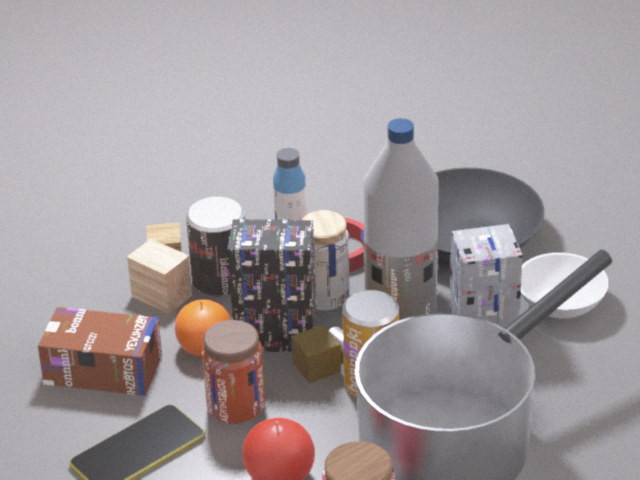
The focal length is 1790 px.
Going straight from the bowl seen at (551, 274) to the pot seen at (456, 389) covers 0.8 feet.
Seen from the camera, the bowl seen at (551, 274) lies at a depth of 7.5 feet.
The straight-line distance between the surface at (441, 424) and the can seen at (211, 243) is 1.3 feet.
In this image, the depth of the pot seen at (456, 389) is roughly 7.0 feet.
